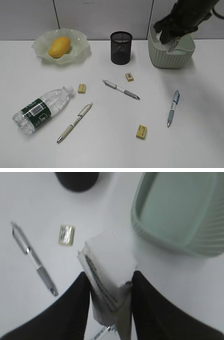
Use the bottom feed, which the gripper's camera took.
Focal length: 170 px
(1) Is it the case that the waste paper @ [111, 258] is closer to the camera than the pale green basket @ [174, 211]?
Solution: Yes.
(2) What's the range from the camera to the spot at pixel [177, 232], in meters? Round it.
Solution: Looking through the camera, the spot at pixel [177, 232] is about 0.31 meters away.
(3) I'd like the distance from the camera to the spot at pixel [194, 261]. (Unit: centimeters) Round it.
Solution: Seen from the camera, the spot at pixel [194, 261] lies at a depth of 31 centimeters.
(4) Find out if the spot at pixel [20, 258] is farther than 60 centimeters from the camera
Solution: No.
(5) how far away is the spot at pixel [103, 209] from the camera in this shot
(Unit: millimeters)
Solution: The estimated depth of the spot at pixel [103, 209] from the camera is 306 millimeters.
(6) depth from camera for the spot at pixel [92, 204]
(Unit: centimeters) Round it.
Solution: The spot at pixel [92, 204] is at a depth of 31 centimeters.
